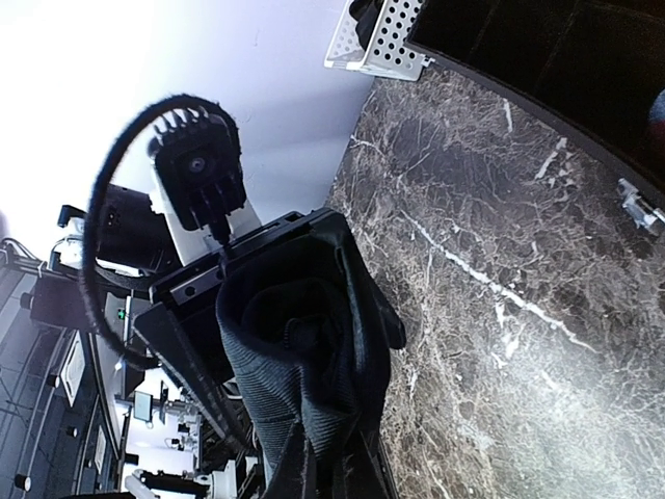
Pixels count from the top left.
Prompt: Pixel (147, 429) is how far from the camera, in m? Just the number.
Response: 2.928

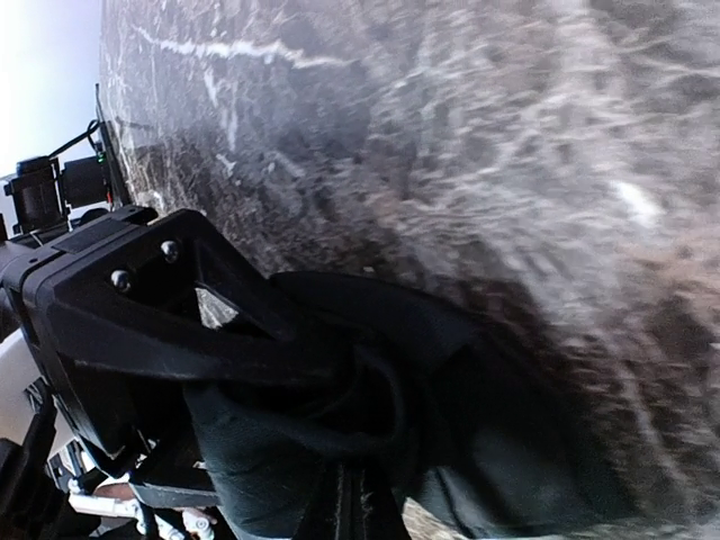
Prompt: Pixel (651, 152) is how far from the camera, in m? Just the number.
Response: 0.042

